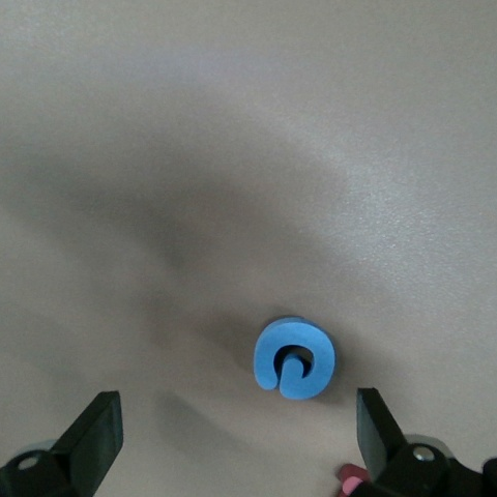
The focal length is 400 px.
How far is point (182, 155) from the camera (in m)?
0.151
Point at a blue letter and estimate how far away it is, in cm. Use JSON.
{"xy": [292, 359], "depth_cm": 15.4}
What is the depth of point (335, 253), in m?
0.155
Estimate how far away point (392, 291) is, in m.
0.157
